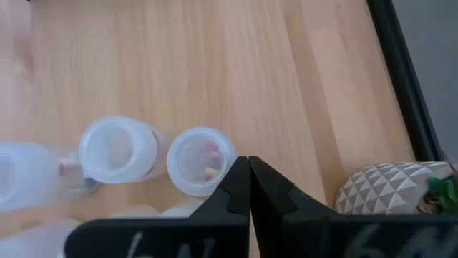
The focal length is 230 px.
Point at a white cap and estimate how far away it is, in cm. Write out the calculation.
Position in the image: (29, 168)
Edges: (29, 143), (29, 206)
Apparent size = 206 - 143 = 63 px
Physical size ≈ 3.0 cm
Distance = focal length · physical size / apparent size = 230 · 3.0 / 63 = 11.0 cm
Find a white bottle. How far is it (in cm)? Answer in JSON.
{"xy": [44, 179], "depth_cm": 11.3}
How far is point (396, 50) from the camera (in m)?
0.314
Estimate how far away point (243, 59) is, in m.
0.170
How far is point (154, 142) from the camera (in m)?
0.118
